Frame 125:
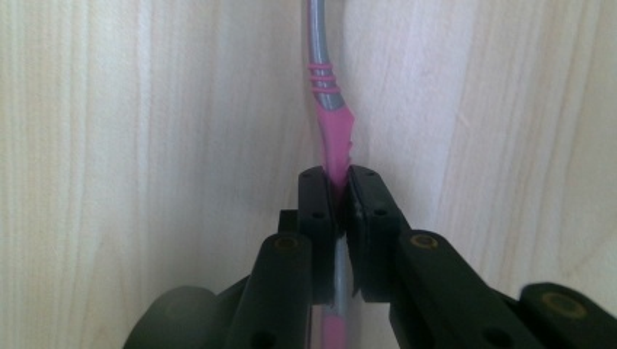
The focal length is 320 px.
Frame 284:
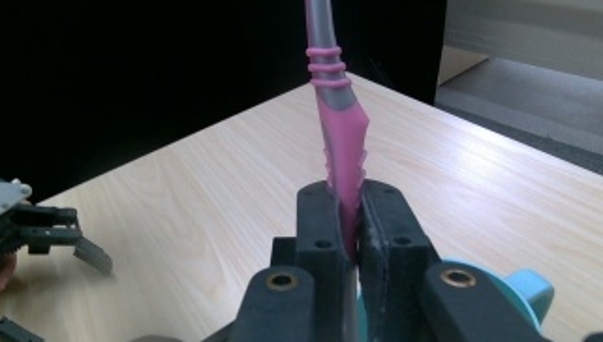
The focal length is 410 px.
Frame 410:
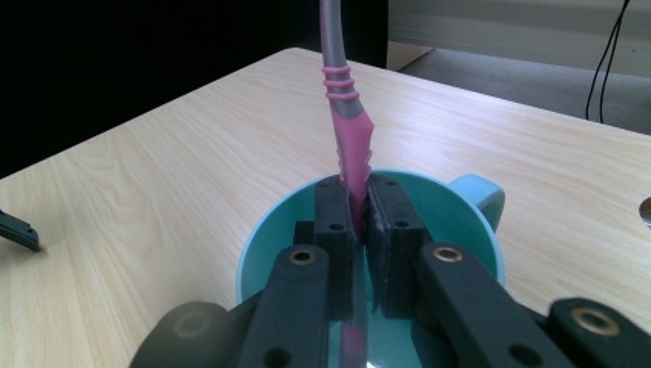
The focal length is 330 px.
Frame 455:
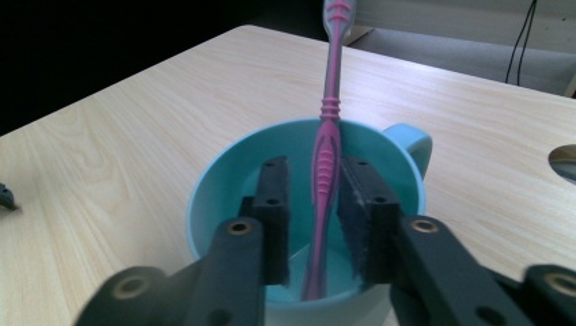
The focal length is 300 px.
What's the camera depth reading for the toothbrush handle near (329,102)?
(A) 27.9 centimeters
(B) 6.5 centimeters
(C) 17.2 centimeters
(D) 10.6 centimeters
D
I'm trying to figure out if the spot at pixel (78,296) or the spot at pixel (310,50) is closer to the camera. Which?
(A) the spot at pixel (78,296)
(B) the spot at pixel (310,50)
A
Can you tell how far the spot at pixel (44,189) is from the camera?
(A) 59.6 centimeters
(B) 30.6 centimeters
B
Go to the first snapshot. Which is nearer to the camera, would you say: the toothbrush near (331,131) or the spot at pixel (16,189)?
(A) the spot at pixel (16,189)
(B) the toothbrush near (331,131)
B
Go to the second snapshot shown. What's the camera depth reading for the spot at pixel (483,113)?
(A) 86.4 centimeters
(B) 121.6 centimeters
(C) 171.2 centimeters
C
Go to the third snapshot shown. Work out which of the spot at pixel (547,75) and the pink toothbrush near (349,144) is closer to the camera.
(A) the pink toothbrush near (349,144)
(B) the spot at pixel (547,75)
A
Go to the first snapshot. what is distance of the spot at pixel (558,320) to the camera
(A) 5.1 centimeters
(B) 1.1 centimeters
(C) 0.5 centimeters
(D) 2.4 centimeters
A
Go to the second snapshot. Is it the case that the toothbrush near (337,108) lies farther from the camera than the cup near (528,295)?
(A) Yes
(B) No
B
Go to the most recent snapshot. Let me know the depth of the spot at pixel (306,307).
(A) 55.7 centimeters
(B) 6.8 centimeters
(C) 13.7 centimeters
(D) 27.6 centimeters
B
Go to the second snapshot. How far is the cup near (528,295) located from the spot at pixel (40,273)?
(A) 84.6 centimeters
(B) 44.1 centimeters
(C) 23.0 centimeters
B
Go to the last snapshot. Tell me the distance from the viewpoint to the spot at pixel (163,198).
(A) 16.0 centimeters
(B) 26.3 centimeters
B
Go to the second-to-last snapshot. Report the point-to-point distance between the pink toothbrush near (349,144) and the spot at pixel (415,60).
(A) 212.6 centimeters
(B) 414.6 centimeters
A
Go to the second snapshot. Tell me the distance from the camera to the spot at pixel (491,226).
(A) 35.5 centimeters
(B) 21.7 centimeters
A
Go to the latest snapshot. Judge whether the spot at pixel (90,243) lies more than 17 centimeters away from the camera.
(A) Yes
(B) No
A
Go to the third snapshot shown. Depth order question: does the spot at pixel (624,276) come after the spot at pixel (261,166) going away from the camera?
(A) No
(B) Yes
A
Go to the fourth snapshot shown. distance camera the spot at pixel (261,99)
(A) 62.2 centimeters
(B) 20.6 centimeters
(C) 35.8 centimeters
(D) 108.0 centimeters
C
